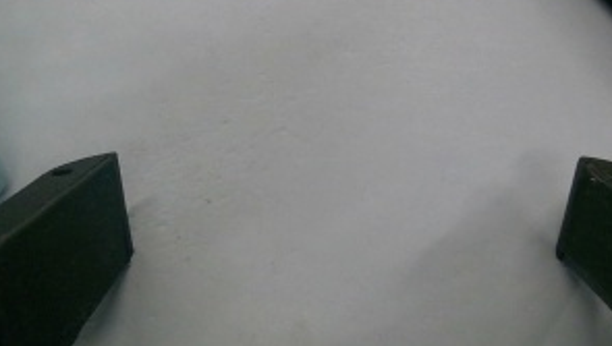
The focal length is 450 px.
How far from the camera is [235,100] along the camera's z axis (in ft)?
0.374

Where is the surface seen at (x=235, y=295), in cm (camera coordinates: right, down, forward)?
(-1.5, 2.5, 9.3)

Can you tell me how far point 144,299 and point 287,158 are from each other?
0.044 metres

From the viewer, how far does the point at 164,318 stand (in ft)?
0.300

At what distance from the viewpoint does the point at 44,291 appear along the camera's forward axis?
0.064 metres

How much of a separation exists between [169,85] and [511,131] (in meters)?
0.087

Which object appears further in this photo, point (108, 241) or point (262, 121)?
point (262, 121)

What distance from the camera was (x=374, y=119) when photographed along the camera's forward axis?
0.367 feet

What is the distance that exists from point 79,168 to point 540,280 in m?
0.094

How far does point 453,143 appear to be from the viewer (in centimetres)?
10.9

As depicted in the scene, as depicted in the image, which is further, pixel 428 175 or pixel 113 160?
pixel 428 175

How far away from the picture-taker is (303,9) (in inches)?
5.00

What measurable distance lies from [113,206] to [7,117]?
52mm

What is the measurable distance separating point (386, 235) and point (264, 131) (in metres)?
0.038

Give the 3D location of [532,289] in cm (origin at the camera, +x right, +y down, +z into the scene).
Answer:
(4.8, 2.5, 9.4)

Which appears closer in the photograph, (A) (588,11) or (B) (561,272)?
(B) (561,272)

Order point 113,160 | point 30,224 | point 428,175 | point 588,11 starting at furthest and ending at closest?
point 588,11 → point 428,175 → point 113,160 → point 30,224

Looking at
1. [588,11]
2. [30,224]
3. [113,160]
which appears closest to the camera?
[30,224]

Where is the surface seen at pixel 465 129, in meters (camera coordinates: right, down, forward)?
(0.040, -0.011, 0.111)

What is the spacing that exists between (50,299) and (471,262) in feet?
0.260

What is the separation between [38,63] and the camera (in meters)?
0.119

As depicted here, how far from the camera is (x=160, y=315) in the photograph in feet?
0.300

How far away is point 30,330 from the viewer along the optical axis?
0.198ft
